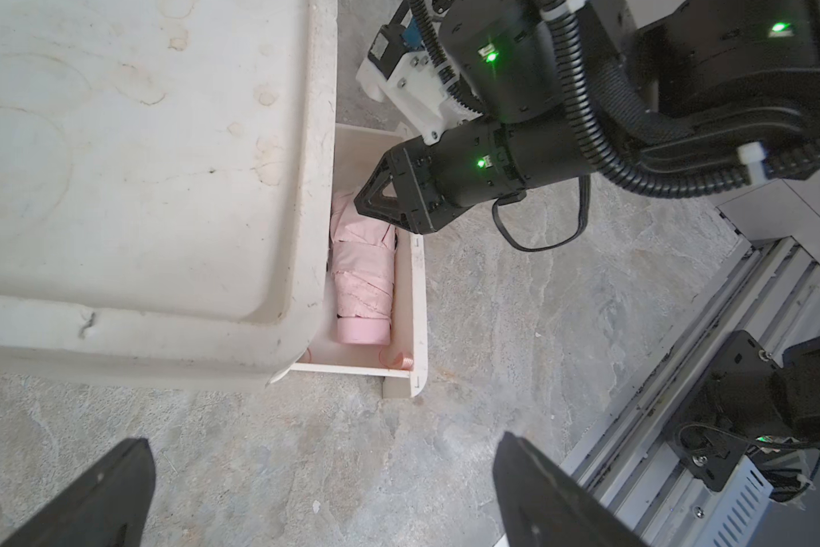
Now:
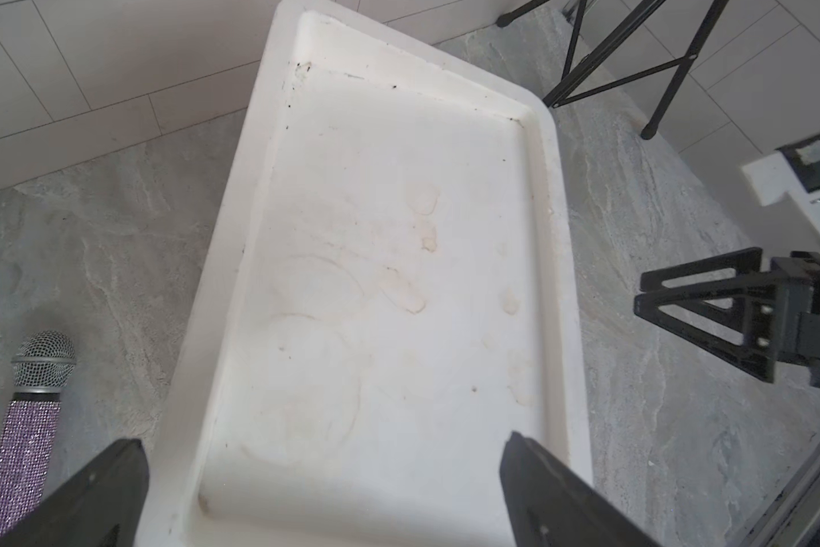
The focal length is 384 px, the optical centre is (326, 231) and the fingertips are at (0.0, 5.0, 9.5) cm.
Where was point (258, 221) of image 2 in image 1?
out of view
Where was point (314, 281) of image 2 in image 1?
[31, 77]
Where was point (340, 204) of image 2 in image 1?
[75, 8]
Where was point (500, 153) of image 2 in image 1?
out of view
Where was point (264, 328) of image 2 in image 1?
out of view
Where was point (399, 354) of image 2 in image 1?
[126, 141]
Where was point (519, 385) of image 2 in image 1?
[267, 166]
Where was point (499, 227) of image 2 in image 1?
[265, 31]
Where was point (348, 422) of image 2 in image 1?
[51, 203]
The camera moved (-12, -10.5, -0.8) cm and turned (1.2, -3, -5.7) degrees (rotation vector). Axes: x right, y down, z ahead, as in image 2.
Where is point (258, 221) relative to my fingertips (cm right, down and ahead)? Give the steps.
Match in image 1: out of view, so can't triangulate
Depth by eye ≈ 20.4 cm
Right of the camera = (x − centre x) × depth / focal length = (258 − 326) × 20.4 / 384 = -3.6 cm
Down from the camera = (y − centre y) × depth / focal length = (221 − 231) × 20.4 / 384 = -0.5 cm
From the fingertips = (right, down, depth) − fingertips = (-3.6, -0.5, 20.4) − (0.0, 5.0, 9.5) = (-3.6, -5.5, 10.9) cm
Between the fingers? no
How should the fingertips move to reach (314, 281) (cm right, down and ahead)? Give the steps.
Match in image 1: (31, 77)
Lens distortion: small
With the camera's turn undone = (31, 77) rotated by (-1.2, 3, 5.7) degrees = (79, 65)
Parallax in x = 79 − 314 = -235 px
Pixels from centre = 79 − 326 = -247 px
Depth = (focal length × move right − pixels from centre × move ahead) / parallax = (384 × (-12) − (-247) × (-0.8)) / (-235) = (-4608 − 197.6) / (-235) = -4805.6 / (-235) = 20.4 cm
Right of the camera ≈ -0.6 cm
Down from the camera ≈ 2.5 cm
From the fingertips = (right, down, depth) − fingertips = (-0.6, 2.5, 20.4) − (0.0, 5.0, 9.5) = (-0.6, -2.5, 10.9) cm
Between the fingers? no
